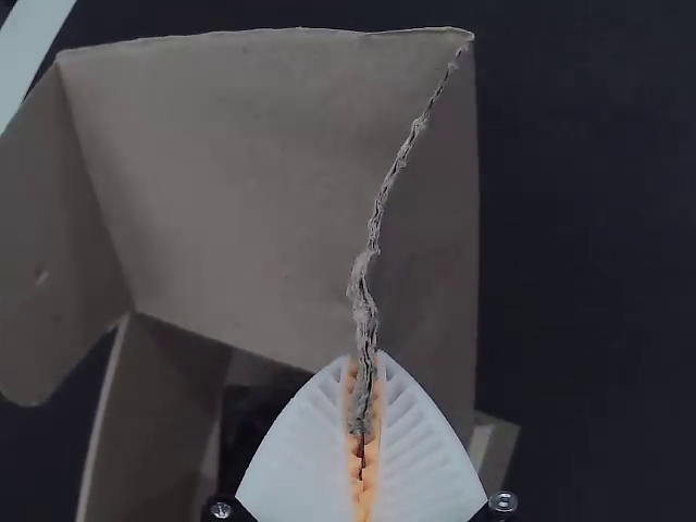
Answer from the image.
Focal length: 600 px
Along the camera's viewing axis, pixel (204, 426) is 12.9 in out.
Judging by eye, pixel (546, 450) is 10.4 in from the camera.
The distance from the camera to pixel (315, 429) is 4.7 in.
Between pixel (680, 111) and pixel (33, 325), the one more in the foreground is pixel (33, 325).
From the viewpoint of this photo, pixel (659, 27) is 11.6 in away.
Measured from the camera, pixel (424, 438) is 4.6 in away.
